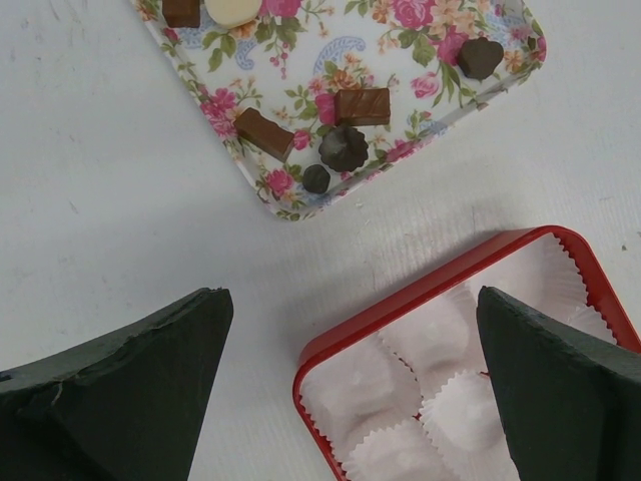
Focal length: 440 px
For someone being photographed and looking back at this camera, is the box at (425, 289) on their left or right? Return JSON.
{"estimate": "left"}
Cutting the print down the middle and keeping only the right piece, would you still have most of the floral tray at (425, 85)? Return JSON.
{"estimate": "yes"}
Drag the floral tray at (425, 85) horizontally toward the nearest side edge of the frame. Which of its sides is at the front, left or right? Return JSON.
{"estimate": "right"}
